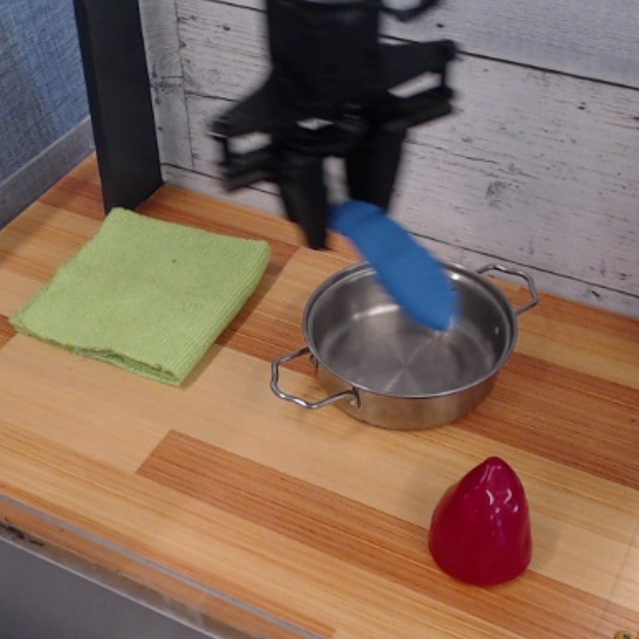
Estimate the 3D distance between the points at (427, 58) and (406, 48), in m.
0.011
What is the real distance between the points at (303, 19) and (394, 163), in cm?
7.6
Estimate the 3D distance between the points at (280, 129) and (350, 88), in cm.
3.1
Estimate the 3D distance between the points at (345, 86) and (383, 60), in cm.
3.2
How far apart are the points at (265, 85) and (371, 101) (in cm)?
4.2
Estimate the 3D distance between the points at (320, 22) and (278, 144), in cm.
5.5
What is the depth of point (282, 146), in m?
0.384
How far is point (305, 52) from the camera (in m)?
0.358
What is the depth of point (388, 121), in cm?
39.1
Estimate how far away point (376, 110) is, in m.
0.393
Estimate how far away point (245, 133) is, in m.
0.369
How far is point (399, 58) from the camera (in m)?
0.391
